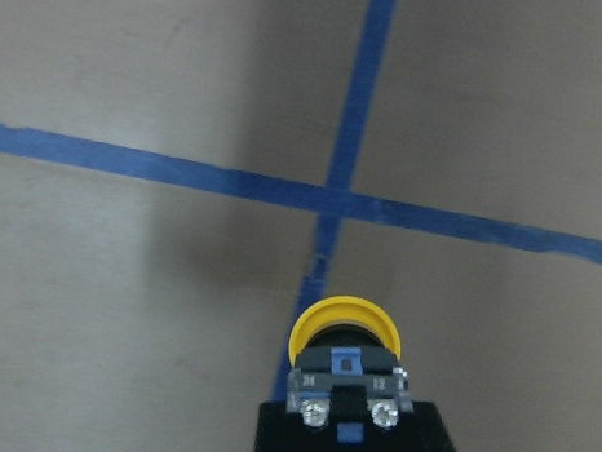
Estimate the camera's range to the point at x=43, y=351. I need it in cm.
22.4 centimeters
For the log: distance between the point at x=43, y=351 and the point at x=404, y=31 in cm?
18.1 centimeters
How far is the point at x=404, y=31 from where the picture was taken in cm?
22.4 centimeters
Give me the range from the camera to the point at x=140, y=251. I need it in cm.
22.3 centimeters
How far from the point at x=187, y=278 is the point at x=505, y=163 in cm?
13.5 centimeters
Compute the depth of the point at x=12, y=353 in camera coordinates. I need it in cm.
22.2 centimeters
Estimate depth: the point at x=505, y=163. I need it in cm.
24.3 centimeters
